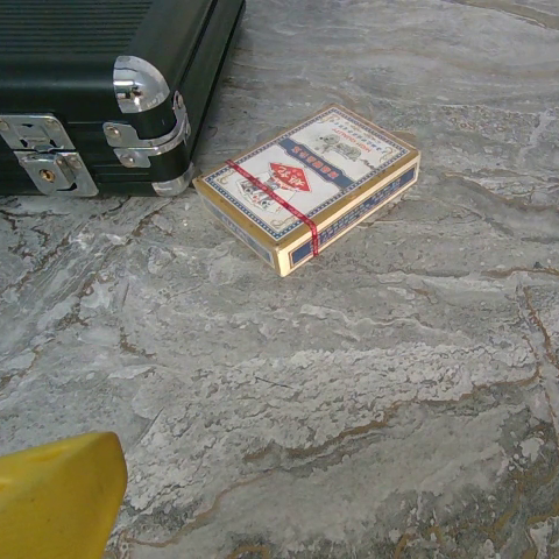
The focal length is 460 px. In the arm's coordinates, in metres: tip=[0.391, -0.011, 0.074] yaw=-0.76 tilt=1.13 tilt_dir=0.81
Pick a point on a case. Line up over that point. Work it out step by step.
Case: pixel (91, 92)
Going straight down, the gripper lands at: (347, 516)
Gap right in the image ≈ -0.096 m
Gap up in the image ≈ 0.131 m
Image right, in the arm's axes = (cos(yaw), sin(yaw)) = (cos(-0.76), sin(-0.76)) = (0.725, -0.689)
Image up, in the arm's axes = (-sin(yaw), cos(yaw)) = (0.689, 0.725)
Move = gap right × image right + gap up × image up = -0.096 × (0.725, -0.689) + 0.131 × (0.689, 0.725) = (0.021, 0.161) m
Goal = tip + move = (0.391, -0.011) + (0.021, 0.161) = (0.412, 0.150) m
Length of the move = √(0.021² + 0.161²) = 0.162 m
Already lined up (within 0.02 m)? 0.162 ≥ 0.02, so no
